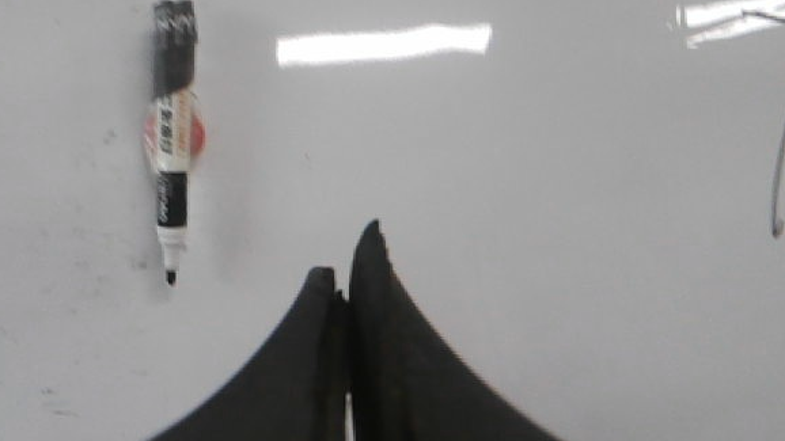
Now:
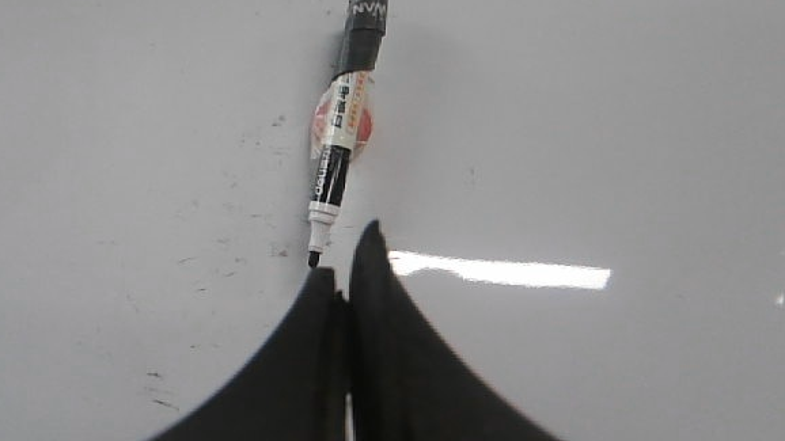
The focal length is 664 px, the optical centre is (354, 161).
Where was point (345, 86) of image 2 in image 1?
[167, 109]
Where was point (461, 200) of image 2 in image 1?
[303, 183]
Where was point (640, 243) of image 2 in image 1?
[465, 193]
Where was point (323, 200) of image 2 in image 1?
[169, 225]
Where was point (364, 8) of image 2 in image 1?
[170, 24]
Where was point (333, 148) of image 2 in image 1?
[168, 175]
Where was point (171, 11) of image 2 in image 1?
out of view
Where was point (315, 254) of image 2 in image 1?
[171, 273]
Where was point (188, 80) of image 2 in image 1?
out of view
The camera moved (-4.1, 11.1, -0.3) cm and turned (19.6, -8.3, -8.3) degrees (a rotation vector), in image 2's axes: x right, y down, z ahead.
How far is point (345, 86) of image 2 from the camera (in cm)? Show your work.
In image 1: (167, 109)
Lens distortion: small
Corrected for the turn = (167, 109) rotated by (-19.6, 8.3, 8.3) degrees = (257, 318)
Shift in y = 318 - 86 = 232 px
Pixels from centre = 318 - 161 = 157 px
Depth = (focal length · move down - pixels from centre · move ahead) / shift = (664 · 11.1 - 157 · (-0.3)) / 232 = (7370.4 - (-47.1)) / 232 = 7417.5 / 232 = 32.0 cm
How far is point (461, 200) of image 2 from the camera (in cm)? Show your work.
In image 1: (303, 183)
Lens distortion: small
Corrected for the turn = (303, 183) rotated by (-19.6, 8.3, 8.3) degrees = (380, 421)
Shift in y = 421 - 200 = 221 px
Pixels from centre = 421 - 161 = 260 px
Depth = (focal length · move down - pixels from centre · move ahead) / shift = (664 · 11.1 - 260 · (-0.3)) / 221 = (7370.4 - (-78)) / 221 = 7448.4 / 221 = 33.7 cm
